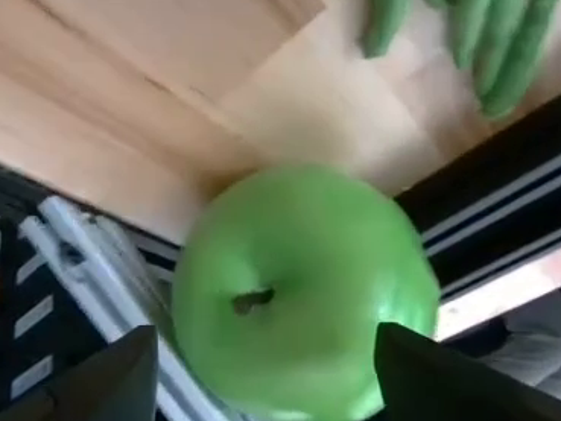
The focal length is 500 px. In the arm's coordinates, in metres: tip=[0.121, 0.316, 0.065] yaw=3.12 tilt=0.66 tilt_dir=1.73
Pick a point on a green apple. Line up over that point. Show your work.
Green apple: at (304, 268)
Going straight down, the gripper lands at: (231, 115)
Error right in the image ≈ 0.013 m
Error up in the image ≈ -0.012 m
Image right, in the arm's axes = (cos(yaw), sin(yaw)) = (cos(3.12), sin(3.12)) = (-1.000, 0.022)
Image up, in the arm's axes = (-sin(yaw), cos(yaw)) = (-0.022, -1.000)
Move = error right × image right + error up × image up = 0.013 × (-1.000, 0.022) + (-0.012) × (-0.022, -1.000) = (-0.013, 0.012) m
New position = tip + move = (0.121, 0.316) + (-0.013, 0.012) = (0.108, 0.328) m
Length of the move = √((-0.013)² + 0.012²) = 0.018 m
Lined up before moving (within 0.02 m)? 0.018 < 0.02, so yes
